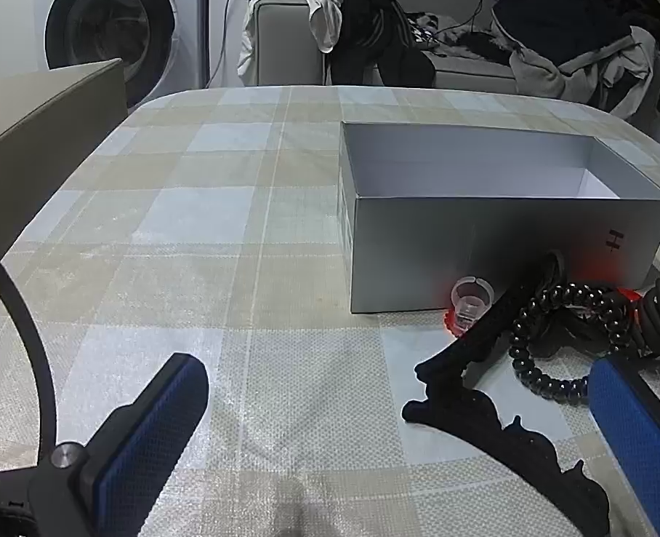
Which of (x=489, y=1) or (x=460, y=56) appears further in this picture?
(x=489, y=1)

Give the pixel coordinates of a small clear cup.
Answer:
(474, 300)

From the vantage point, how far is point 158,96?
123.1cm

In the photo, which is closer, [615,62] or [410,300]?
[410,300]

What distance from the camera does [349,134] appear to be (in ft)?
0.848

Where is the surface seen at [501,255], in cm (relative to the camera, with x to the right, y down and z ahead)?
(8.2, -0.5, 20.3)

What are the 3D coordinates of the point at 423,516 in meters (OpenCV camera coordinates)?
(0.029, 0.086, 0.135)

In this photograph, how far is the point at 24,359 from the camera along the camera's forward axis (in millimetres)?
182

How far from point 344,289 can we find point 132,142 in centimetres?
29.6

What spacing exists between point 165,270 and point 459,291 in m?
0.160

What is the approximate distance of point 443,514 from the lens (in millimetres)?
135

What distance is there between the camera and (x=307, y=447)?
0.524ft

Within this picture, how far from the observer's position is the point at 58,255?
0.251 m

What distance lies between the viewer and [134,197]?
312 millimetres

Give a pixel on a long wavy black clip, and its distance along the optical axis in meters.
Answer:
(543, 452), 0.147 meters

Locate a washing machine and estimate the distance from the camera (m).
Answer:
(121, 12), 1.118 m

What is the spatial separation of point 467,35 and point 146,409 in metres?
1.475

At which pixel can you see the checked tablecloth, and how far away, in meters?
(179, 245), 0.265 meters

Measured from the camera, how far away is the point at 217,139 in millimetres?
406

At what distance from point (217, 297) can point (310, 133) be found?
0.244 metres

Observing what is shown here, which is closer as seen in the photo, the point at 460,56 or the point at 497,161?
the point at 497,161
